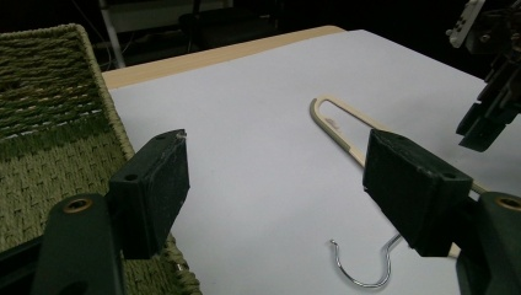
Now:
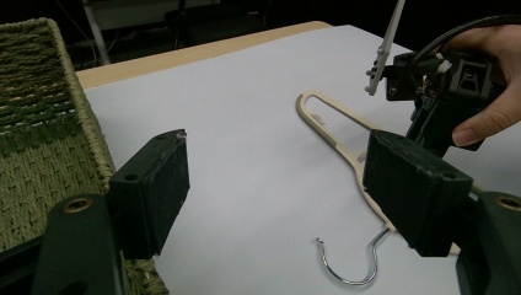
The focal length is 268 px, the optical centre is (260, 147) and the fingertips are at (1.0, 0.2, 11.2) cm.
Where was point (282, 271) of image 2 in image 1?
[295, 271]
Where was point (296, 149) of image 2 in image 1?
[309, 152]
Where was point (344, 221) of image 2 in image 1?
[357, 224]
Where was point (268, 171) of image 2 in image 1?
[281, 173]
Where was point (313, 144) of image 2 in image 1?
[327, 148]
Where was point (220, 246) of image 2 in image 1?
[235, 244]
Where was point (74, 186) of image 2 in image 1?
[97, 183]
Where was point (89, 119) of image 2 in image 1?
[119, 121]
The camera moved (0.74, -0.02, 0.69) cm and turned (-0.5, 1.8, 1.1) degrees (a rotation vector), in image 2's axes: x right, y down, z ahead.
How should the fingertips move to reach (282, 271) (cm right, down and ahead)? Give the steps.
Match in image 1: (295, 271)
Lens distortion: small
Without the rotation = (295, 271) rotated by (0.5, -1.8, -1.1) degrees = (289, 267)
Shift in x = 289 - 282 = 7 px, too small to triangulate
Depth ≈ 22.5 cm
Right of the camera = (x - centre x) · depth / focal length = (282 - 260) · 22.5 / 268 = 1.8 cm
Down from the camera = (y - centre y) · depth / focal length = (271 - 147) · 22.5 / 268 = 10.4 cm
From the fingertips = (right, down, depth) - fingertips = (1.8, 10.4, 22.5) - (1.0, 0.2, 11.2) = (0.8, 10.2, 11.3) cm
Would closing now pinch that exact spot? no
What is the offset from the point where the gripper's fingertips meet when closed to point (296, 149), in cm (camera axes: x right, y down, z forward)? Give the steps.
Match in image 1: (309, 152)
Lens distortion: small
Without the rotation = (309, 152) rotated by (0.5, -1.8, -1.1) degrees = (300, 149)
Shift in x = 300 - 296 = 4 px, too small to triangulate
Depth ≈ 33.4 cm
Right of the camera = (x - centre x) · depth / focal length = (296 - 260) · 33.4 / 268 = 4.5 cm
Down from the camera = (y - centre y) · depth / focal length = (149 - 147) · 33.4 / 268 = 0.2 cm
From the fingertips = (right, down, depth) - fingertips = (4.5, 0.2, 33.4) - (1.0, 0.2, 11.2) = (3.5, 0.0, 22.2) cm
Would closing now pinch that exact spot? no
